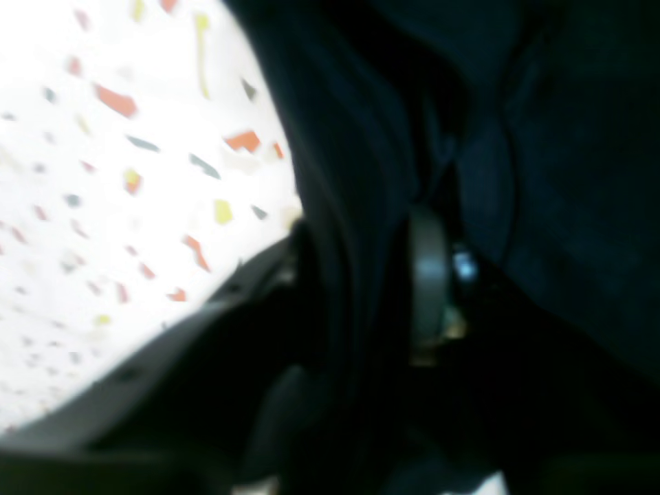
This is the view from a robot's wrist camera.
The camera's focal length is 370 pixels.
is point x=128, y=251 further away than 40 cm from cam
Answer yes or no. No
Hey, which is nearer the camera, point x=208, y=94 or point x=120, y=232? Point x=208, y=94 is in front.
Is it the case that point x=124, y=84 is closer to the camera than point x=78, y=247? Answer yes or no. Yes
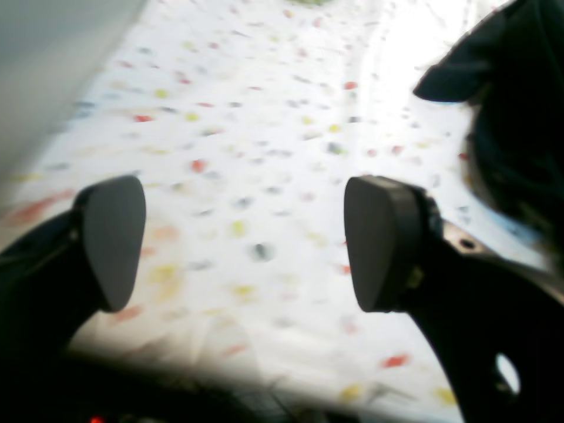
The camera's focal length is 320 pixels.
is point x=506, y=215 further away than 15 cm from cam
Answer yes or no. Yes
Is it the case that point x=234, y=286 is closer to the camera than point x=389, y=123? Answer yes or no. Yes
